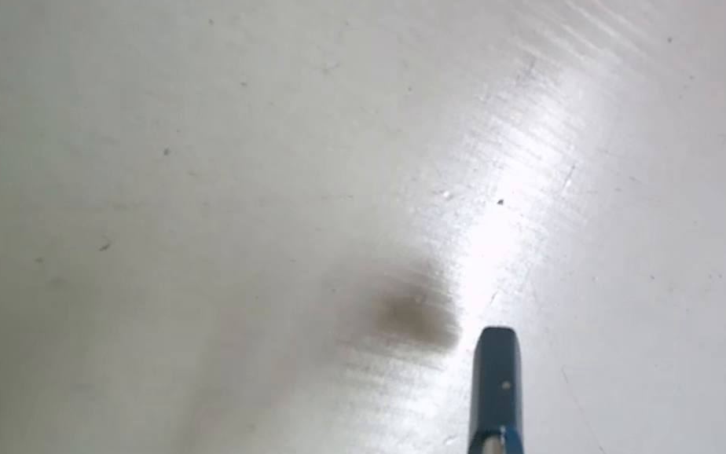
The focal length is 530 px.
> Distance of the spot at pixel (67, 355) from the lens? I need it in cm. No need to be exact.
12
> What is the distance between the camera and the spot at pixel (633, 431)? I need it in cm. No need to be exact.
16
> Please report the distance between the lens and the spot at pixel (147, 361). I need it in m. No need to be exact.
0.12
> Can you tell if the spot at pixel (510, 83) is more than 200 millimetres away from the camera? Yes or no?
no
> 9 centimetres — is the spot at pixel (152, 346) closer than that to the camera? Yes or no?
no
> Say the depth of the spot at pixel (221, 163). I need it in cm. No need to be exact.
11
